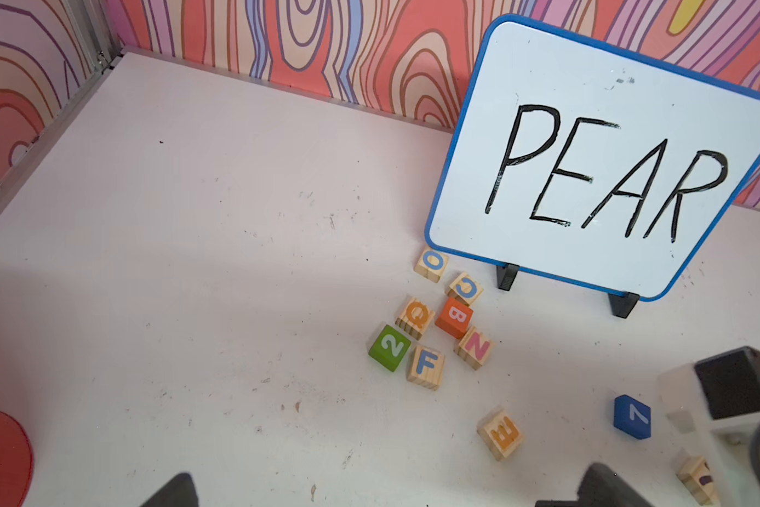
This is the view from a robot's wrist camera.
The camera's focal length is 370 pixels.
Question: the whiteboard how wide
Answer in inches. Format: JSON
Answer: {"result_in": 11.7}

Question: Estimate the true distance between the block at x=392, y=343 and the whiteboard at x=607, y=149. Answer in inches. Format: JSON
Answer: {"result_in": 10.9}

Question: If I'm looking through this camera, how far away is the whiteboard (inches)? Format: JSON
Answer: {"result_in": 14.3}

